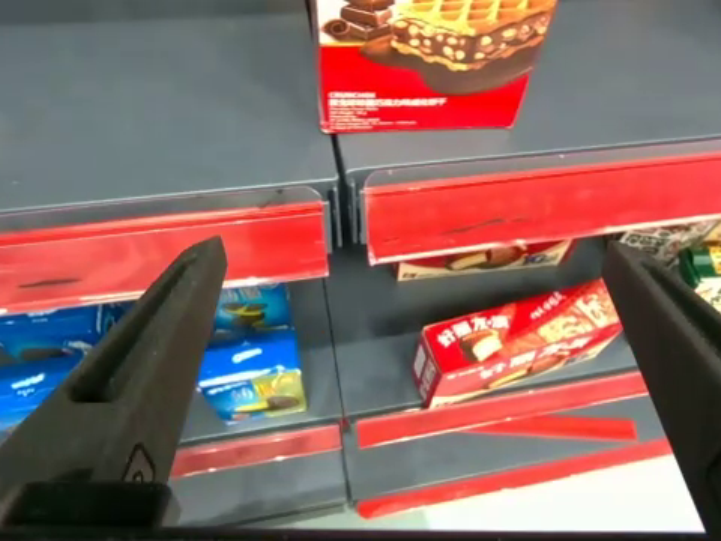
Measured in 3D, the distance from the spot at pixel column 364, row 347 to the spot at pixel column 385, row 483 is 0.292 metres.
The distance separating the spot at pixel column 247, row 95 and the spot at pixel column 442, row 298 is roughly 0.484 metres.
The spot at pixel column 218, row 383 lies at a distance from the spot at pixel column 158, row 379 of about 0.439 metres.
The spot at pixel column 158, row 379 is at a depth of 0.087 metres.
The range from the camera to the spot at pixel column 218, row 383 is 0.502 metres.
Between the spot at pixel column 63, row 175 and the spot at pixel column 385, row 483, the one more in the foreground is the spot at pixel column 63, row 175.
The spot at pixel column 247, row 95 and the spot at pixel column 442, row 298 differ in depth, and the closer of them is the spot at pixel column 247, row 95.
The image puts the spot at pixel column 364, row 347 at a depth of 0.658 metres.
